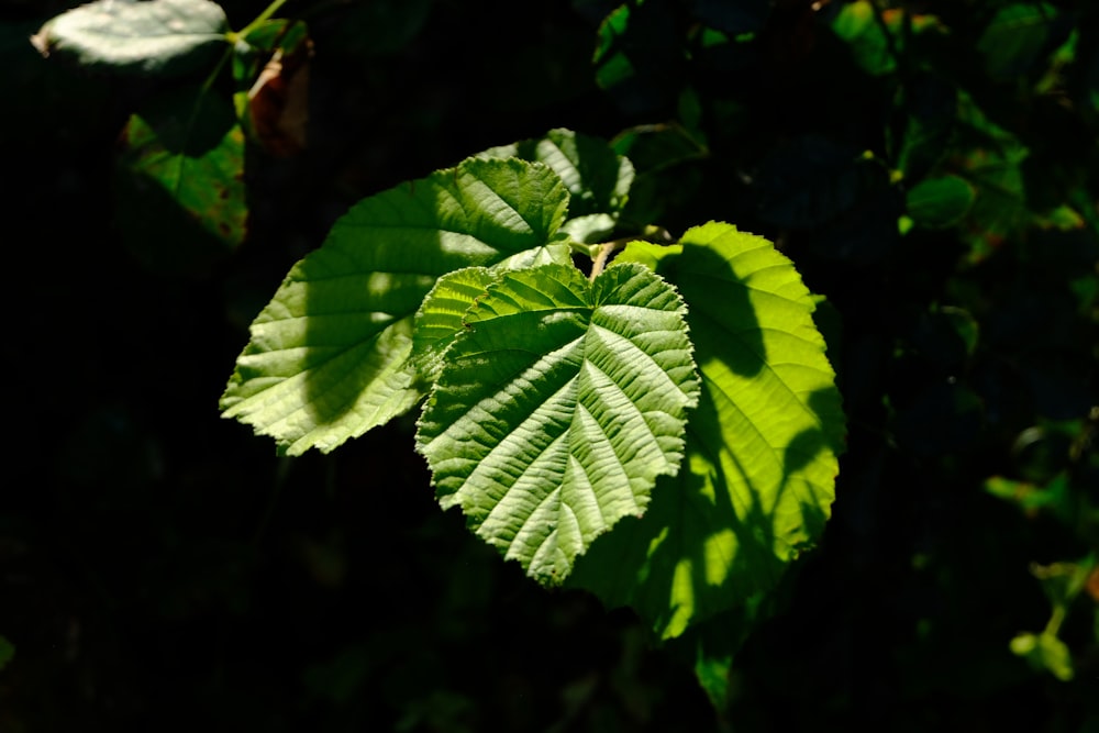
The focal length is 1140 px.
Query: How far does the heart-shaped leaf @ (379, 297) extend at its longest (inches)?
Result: 3.5in
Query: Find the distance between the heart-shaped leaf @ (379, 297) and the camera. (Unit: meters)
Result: 0.264m
